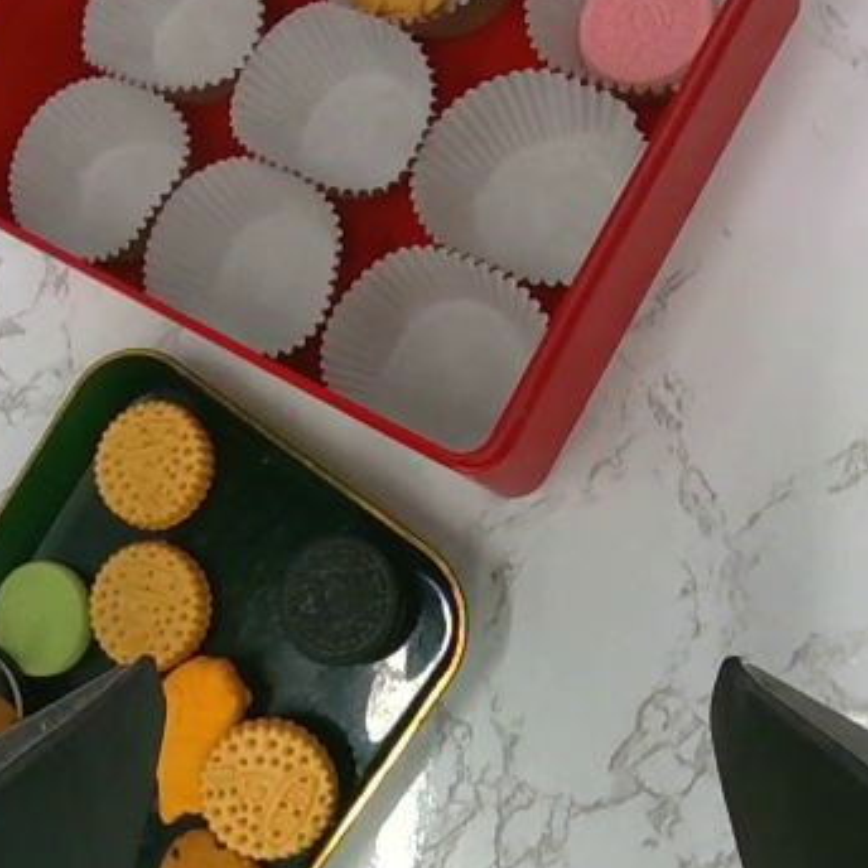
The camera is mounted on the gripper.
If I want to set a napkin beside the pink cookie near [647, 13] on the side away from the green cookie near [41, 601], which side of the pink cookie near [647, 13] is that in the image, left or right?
Right
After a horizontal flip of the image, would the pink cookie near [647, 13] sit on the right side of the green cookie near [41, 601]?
No
